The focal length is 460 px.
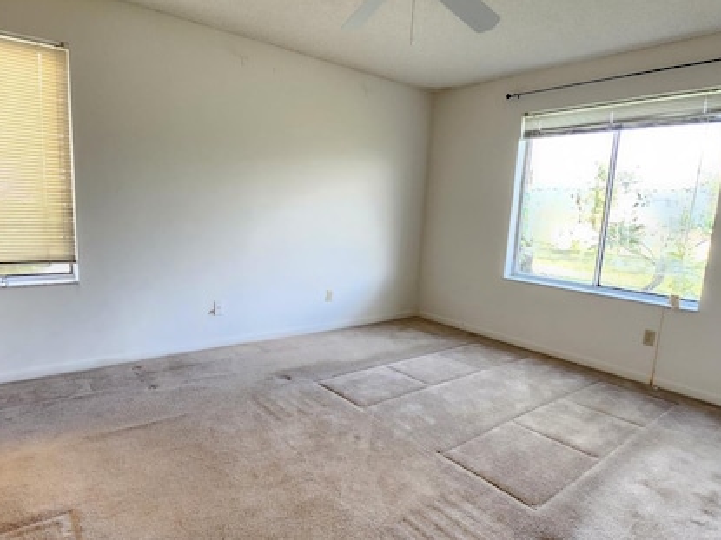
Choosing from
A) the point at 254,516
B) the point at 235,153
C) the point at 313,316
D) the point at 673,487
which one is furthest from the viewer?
the point at 313,316

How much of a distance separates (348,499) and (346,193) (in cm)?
310

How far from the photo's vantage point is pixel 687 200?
3.45 meters

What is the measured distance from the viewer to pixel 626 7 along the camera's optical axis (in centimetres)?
287

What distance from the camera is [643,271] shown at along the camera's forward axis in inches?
146

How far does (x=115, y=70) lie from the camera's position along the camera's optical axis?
3056 mm

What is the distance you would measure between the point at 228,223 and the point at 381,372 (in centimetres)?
173

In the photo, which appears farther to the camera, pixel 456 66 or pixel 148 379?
pixel 456 66

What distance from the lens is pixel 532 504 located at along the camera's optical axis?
2.01 metres

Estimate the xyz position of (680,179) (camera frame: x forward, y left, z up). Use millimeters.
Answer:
(3470, -2319, 652)

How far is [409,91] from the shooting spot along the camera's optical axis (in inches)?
192

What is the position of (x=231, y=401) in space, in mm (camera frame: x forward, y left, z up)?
(2813, 813, -831)

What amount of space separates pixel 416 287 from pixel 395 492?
3.47m

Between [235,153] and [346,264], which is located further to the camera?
[346,264]

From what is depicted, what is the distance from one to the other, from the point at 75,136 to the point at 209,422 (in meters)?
2.06

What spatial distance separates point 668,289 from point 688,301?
0.55ft

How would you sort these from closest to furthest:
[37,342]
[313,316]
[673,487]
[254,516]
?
1. [254,516]
2. [673,487]
3. [37,342]
4. [313,316]

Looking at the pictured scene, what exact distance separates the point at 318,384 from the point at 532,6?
9.05ft

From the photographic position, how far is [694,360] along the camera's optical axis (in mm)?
3399

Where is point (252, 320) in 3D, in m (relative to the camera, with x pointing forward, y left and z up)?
(4.03, 0.97, -0.45)

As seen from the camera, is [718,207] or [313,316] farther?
[313,316]

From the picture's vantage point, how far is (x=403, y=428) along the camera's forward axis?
2.62 m

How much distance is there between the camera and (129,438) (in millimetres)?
2314
